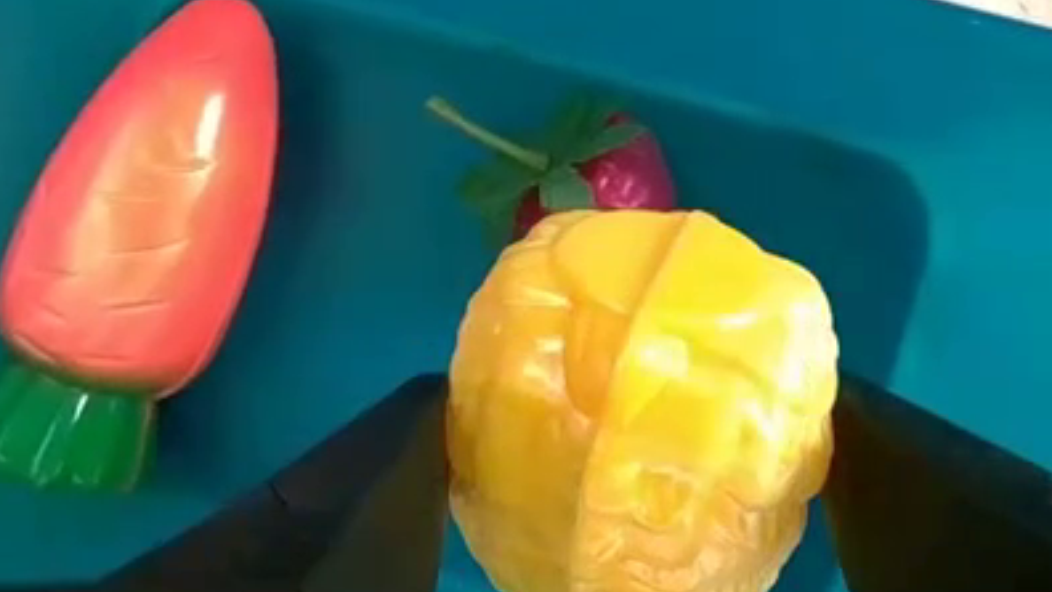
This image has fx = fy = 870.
| direct distance the small red fruit at <585, 171>–the orange carrot at <134, 234> (inches) | 3 |
| longest extent of the orange carrot at <134, 234> (inches) | 4 |
| larger camera distance the small red fruit at <585, 171> or the yellow lemon at <644, 434> | small red fruit |
